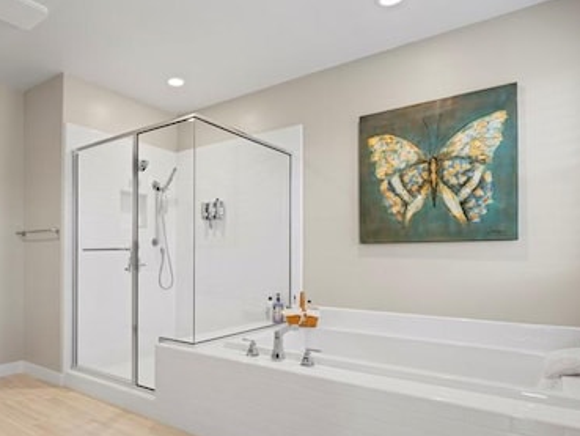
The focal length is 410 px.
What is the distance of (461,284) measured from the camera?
9.33 feet

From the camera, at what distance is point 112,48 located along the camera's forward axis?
2871mm

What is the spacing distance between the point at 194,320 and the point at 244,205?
108 centimetres

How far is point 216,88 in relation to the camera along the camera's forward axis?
3.71 meters

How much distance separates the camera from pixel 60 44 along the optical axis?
274 centimetres

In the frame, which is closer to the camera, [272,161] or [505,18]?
[505,18]

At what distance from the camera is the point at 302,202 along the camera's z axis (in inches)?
136

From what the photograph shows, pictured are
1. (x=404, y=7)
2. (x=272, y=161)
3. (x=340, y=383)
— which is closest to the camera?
(x=340, y=383)

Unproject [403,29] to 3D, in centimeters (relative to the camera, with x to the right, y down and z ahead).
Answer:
(67, -119, 296)

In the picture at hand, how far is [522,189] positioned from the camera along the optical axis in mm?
2741

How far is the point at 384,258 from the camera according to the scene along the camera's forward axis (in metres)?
3.10

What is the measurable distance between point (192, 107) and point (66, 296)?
7.25 feet

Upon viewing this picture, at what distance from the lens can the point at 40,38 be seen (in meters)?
2.63

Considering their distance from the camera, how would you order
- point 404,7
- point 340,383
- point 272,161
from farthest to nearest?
1. point 272,161
2. point 404,7
3. point 340,383

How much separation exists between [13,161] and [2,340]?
1.60 meters

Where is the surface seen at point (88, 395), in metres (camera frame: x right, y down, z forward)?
(-1.50, 1.32, 2.69)

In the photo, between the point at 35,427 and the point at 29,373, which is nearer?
the point at 35,427

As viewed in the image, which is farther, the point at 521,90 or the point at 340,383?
the point at 521,90

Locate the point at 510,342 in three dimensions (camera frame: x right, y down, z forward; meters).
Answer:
(1.26, 0.75, 2.66)

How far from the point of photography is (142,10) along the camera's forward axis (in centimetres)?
248

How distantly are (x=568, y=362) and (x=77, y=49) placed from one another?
3.48 meters

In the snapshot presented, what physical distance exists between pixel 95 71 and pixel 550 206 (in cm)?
328

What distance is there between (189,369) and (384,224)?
1.70 m
